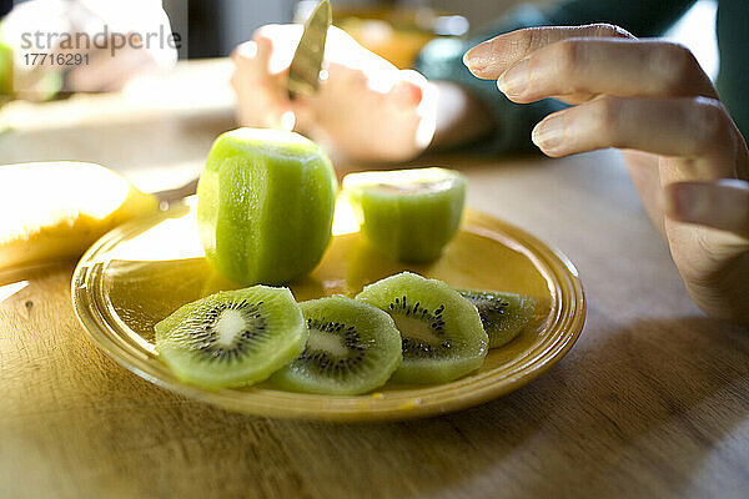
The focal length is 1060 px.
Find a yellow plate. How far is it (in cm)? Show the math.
Position in the image: (185, 275)
Opposite edges: (73, 297), (582, 319)
Apparent size = √((582 − 73)² + (319 − 297)²) = 509 px
Actual size ≈ 17.3 cm
Depth = focal length × actual size ÷ apparent size = 1060 × 17.3 ÷ 509 = 36.0 cm
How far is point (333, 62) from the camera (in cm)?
52.3
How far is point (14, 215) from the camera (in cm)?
36.5
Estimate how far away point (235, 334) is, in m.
0.310
